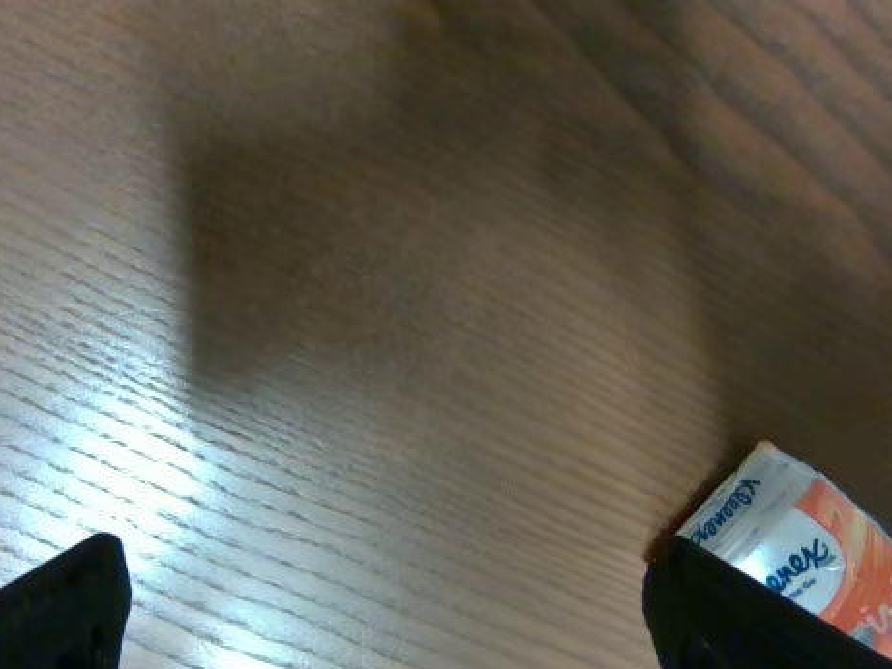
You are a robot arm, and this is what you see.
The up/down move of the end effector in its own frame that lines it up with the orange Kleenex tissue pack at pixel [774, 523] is 0.04 m down.
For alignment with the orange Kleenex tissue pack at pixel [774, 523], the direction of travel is right.
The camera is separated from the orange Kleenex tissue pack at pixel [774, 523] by 0.16 m.
